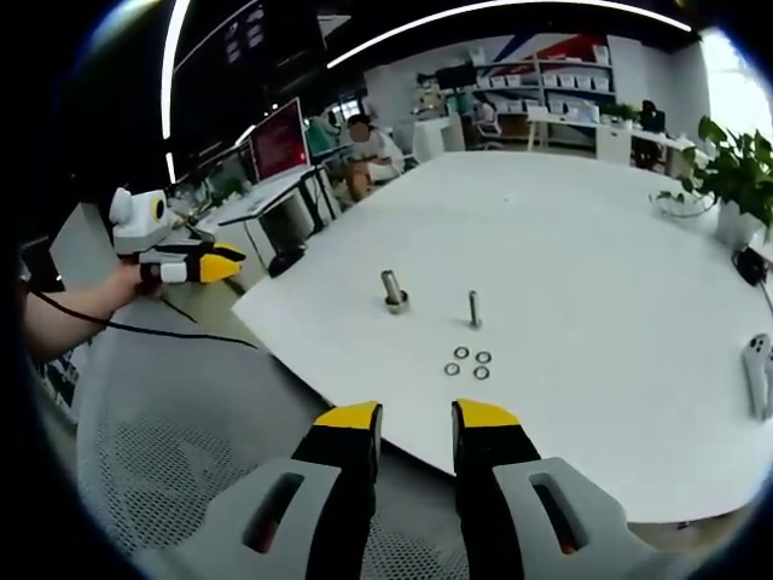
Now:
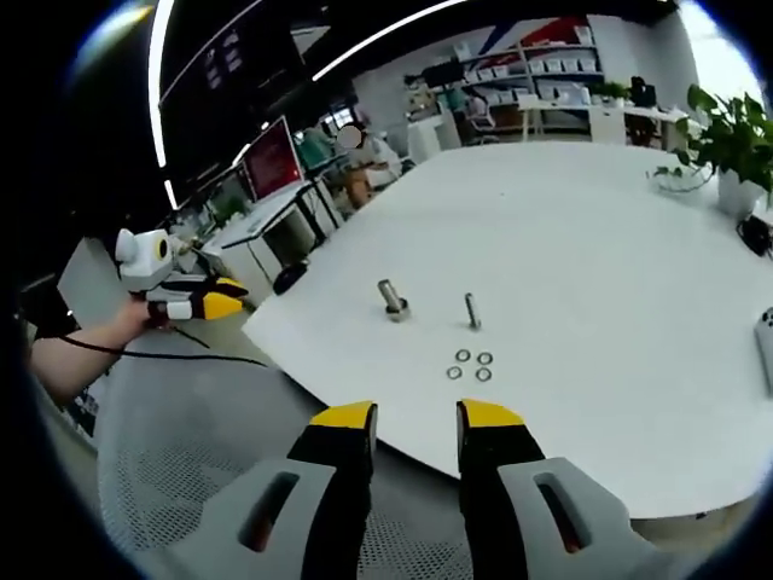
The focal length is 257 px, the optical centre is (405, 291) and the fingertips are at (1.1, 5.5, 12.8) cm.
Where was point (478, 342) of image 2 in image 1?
[478, 341]
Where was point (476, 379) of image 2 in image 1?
[474, 377]
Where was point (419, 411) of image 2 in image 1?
[416, 406]
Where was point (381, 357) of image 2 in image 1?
[377, 348]
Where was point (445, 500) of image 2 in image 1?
[441, 499]
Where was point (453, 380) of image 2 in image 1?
[450, 376]
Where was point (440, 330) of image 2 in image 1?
[439, 326]
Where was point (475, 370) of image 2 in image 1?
[473, 368]
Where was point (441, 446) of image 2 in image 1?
[437, 443]
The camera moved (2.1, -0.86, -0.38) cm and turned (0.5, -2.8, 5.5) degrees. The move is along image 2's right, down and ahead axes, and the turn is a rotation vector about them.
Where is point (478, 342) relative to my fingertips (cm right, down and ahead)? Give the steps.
In image 1: (478, 341)
Lens distortion: small
Corrected for the turn = (478, 341) rotated by (-0.5, 2.8, -5.5) degrees = (497, 336)
Disparity in x = 497 - 478 = 19 px
Pixels from centre = 497 - 405 = 92 px
Depth = (focal length · move right - pixels from centre · move ahead) / disparity = (257 · 2.1 - 92 · (-0.38)) / 19 = (539.7 - (-34.96)) / 19 = 574.66 / 19 = 30.2 cm
Right of the camera ≈ 9.1 cm
Down from the camera ≈ 6.3 cm
Offset = (right, down, depth) - fingertips = (9.1, 6.3, 30.2) - (1.1, 5.5, 12.8) = (8.0, 0.8, 17.4) cm
If I closed now, would that point be between the fingertips? no
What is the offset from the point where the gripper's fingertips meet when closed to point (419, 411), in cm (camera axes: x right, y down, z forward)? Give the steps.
In image 1: (416, 406)
Lens distortion: small
Corrected for the turn = (416, 406) rotated by (-0.5, 2.8, -5.5) degrees = (440, 407)
Disparity in x = 440 - 419 = 21 px
Pixels from centre = 440 - 405 = 35 px
Depth = (focal length · move right - pixels from centre · move ahead) / disparity = (257 · 2.1 - 35 · (-0.38)) / 21 = (539.7 - (-13.3)) / 21 = 553 / 21 = 26.3 cm
Right of the camera ≈ 1.6 cm
Down from the camera ≈ 13.4 cm
Offset = (right, down, depth) - fingertips = (1.6, 13.4, 26.3) - (1.1, 5.5, 12.8) = (0.5, 7.9, 13.5) cm
If I closed now, would that point be between the fingertips? no
